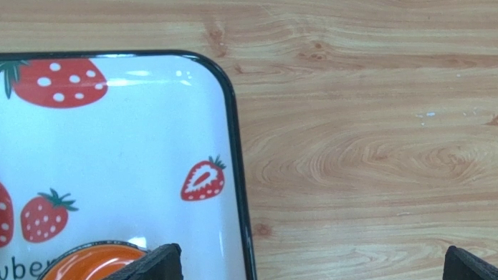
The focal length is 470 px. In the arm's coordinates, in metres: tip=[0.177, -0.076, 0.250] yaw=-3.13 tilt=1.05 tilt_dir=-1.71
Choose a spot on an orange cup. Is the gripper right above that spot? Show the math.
Orange cup: pixel (80, 270)
Where the gripper would land: (240, 266)
Offset right in the image: about -0.100 m
Offset up in the image: about -0.005 m
Image right, in the arm's axes = (cos(yaw), sin(yaw)) = (cos(-3.13), sin(-3.13)) = (-1.000, -0.012)
Image up, in the arm's axes = (-sin(yaw), cos(yaw)) = (0.012, -1.000)
Move = offset right * image right + offset up * image up = -0.100 * (-1.000, -0.012) + (-0.005) * (0.012, -1.000) = (0.100, 0.006) m
Goal = tip + move = (0.177, -0.076) + (0.100, 0.006) = (0.277, -0.070) m
Length of the move = sqrt(0.100^2 + 0.006^2) = 0.100 m
Lined up (within 0.02 m)? 0.100 >= 0.02, so no
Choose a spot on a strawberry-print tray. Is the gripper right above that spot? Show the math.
Strawberry-print tray: pixel (119, 119)
Where the gripper would land: (240, 266)
Offset right in the image: about -0.100 m
Offset up in the image: about 0.116 m
Image right, in the arm's axes = (cos(yaw), sin(yaw)) = (cos(-3.13), sin(-3.13)) = (-1.000, -0.012)
Image up, in the arm's axes = (-sin(yaw), cos(yaw)) = (0.012, -1.000)
Move = offset right * image right + offset up * image up = -0.100 * (-1.000, -0.012) + 0.116 * (0.012, -1.000) = (0.101, -0.115) m
Goal = tip + move = (0.177, -0.076) + (0.101, -0.115) = (0.278, -0.191) m
Length of the move = sqrt(0.101^2 + (-0.115)^2) = 0.153 m
Lined up (within 0.02 m)? 0.153 >= 0.02, so no
